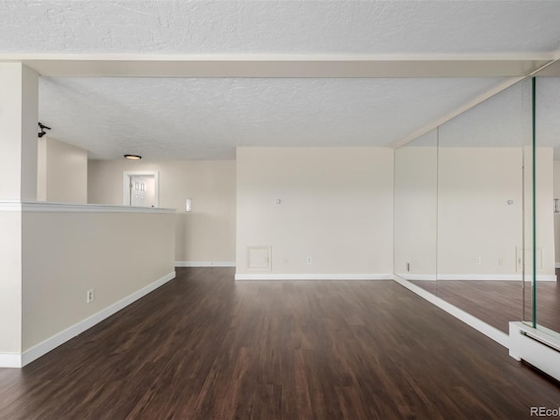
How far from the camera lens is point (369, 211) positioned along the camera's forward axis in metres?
5.23

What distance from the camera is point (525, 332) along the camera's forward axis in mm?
2281

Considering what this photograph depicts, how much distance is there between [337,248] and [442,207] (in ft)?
6.73

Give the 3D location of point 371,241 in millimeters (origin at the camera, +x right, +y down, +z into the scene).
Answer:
(1738, 592, 5213)

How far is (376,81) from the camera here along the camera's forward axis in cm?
260

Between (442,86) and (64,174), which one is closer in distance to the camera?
(442,86)

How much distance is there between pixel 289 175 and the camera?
17.2ft

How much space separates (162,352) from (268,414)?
1.23 m

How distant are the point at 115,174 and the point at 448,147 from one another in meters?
6.88

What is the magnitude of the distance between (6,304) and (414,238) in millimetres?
4848

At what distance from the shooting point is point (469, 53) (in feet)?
7.17

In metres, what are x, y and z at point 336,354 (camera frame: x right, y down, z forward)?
(0.49, 1.25, 2.37)

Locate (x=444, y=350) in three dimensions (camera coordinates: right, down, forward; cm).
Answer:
(148, 127, 247)

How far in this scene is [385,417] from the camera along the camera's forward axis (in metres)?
1.62

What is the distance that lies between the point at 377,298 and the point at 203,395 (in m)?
2.96

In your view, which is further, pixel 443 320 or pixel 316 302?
pixel 316 302

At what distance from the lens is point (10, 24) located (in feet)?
6.09

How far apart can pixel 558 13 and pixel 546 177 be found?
1.19 meters

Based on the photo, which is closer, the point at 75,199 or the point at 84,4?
the point at 84,4

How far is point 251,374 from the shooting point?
6.78 ft

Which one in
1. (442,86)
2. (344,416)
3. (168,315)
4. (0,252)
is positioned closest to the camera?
(344,416)

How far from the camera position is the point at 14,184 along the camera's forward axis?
7.46 ft

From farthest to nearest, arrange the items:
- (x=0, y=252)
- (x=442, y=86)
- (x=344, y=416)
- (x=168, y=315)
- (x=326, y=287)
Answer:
1. (x=326, y=287)
2. (x=168, y=315)
3. (x=442, y=86)
4. (x=0, y=252)
5. (x=344, y=416)
